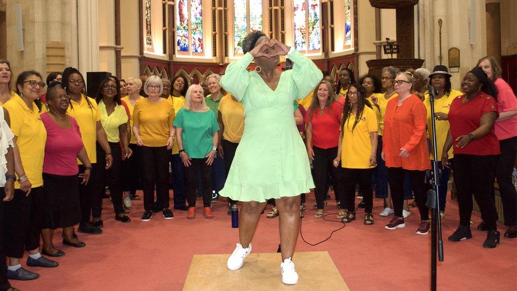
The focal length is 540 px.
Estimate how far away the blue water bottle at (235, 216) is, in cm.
532.4
